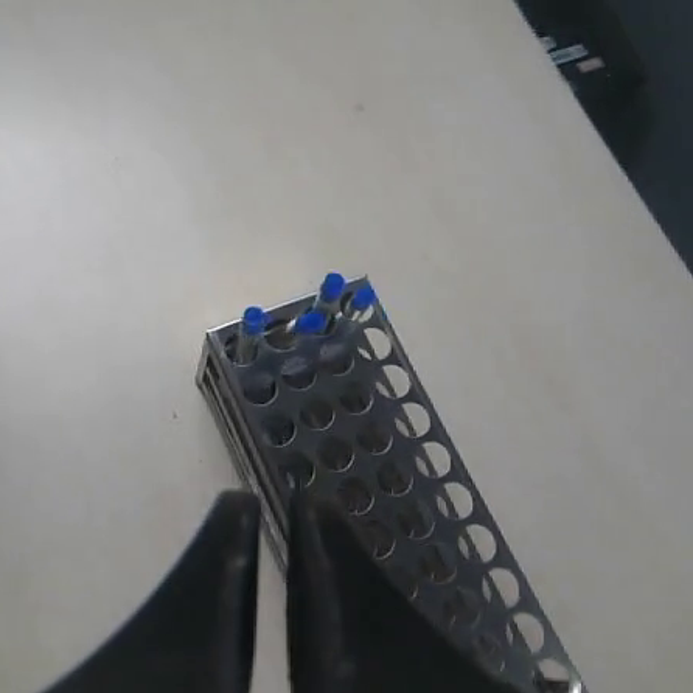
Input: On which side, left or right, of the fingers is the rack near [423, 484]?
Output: Right
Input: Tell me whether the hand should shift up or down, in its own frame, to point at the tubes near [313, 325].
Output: Down
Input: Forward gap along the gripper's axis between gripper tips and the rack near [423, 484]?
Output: About 28.0 cm
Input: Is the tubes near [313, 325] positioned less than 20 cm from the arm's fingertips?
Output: No
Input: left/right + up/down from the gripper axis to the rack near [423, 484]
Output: Right 8.5 cm and down 15.8 cm
